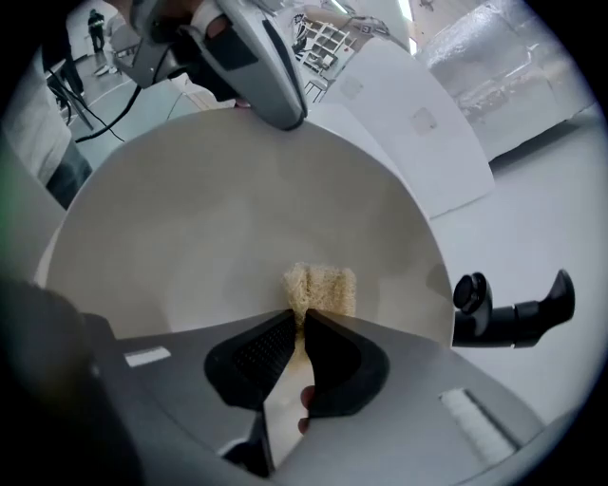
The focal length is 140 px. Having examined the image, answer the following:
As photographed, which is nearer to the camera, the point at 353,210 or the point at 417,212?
the point at 417,212

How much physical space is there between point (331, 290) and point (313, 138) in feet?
0.422

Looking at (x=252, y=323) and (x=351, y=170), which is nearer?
(x=252, y=323)

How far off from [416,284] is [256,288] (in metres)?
0.137

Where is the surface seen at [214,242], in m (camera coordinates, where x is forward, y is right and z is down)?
(0.105, -0.071, 0.004)

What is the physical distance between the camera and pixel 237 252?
0.110 meters

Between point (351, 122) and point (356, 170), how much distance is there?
29.7 cm

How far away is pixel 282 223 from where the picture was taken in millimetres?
124

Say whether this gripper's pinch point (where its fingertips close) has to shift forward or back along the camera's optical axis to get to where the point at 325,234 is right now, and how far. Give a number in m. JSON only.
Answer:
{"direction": "forward", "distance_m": 0.027}

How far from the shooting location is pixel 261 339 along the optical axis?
0.069 metres

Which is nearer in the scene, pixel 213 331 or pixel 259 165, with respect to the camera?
pixel 213 331

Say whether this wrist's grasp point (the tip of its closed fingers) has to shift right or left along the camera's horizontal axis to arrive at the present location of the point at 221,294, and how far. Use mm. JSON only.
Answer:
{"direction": "left", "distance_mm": 57}

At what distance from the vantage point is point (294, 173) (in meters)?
0.123

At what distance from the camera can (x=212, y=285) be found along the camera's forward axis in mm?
101

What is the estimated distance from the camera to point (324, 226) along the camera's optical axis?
0.134m

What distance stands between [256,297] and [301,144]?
0.440 ft

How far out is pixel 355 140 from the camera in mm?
272

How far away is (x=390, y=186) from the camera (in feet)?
0.340

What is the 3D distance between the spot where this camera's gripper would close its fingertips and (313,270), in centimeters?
3.2

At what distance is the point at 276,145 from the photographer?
109mm

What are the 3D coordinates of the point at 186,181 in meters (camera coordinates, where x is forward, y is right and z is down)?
(0.096, -0.096, -0.047)

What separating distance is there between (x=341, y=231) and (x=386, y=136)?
38.1cm

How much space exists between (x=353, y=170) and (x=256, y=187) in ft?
0.283

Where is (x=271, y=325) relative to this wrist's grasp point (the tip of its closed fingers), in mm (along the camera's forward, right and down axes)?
(-24, -13, 3)

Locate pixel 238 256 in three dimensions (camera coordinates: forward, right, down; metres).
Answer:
(0.110, -0.051, 0.015)
